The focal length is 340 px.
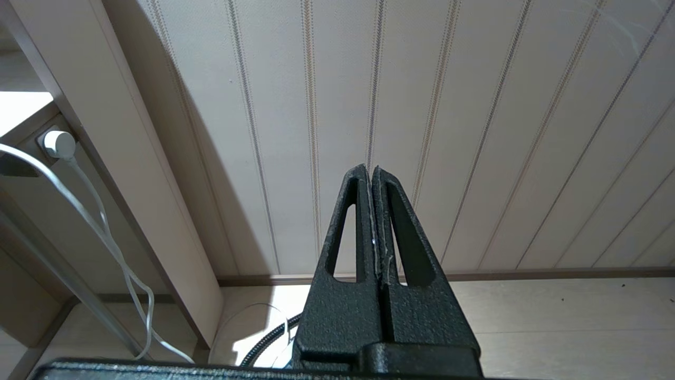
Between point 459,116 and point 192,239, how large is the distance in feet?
2.105

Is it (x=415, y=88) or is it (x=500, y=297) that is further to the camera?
(x=500, y=297)

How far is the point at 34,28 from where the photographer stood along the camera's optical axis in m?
0.382

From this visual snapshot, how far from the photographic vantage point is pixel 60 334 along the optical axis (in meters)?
0.898

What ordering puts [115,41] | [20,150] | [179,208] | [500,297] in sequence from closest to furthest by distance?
[20,150]
[115,41]
[179,208]
[500,297]

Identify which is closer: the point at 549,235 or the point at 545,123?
the point at 545,123

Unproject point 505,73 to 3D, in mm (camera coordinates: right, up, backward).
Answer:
(283, 199, -564)

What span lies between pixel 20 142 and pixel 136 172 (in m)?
0.202

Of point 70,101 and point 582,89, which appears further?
point 582,89

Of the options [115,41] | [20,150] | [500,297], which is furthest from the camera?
[500,297]

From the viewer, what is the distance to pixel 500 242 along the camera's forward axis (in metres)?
0.882

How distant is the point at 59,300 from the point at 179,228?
0.548m

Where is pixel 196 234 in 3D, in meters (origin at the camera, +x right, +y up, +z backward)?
(-0.345, -0.104, -0.819)

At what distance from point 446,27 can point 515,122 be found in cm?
23.8

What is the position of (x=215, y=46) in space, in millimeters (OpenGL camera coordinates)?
(-198, 234, -541)

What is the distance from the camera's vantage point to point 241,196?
778 millimetres

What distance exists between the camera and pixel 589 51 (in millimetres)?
537

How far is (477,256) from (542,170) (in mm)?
313

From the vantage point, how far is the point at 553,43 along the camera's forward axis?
528 mm

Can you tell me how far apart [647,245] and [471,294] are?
0.478 meters

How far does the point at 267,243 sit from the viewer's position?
89.4 centimetres

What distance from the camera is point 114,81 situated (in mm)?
520

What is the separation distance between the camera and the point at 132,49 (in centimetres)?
54.7
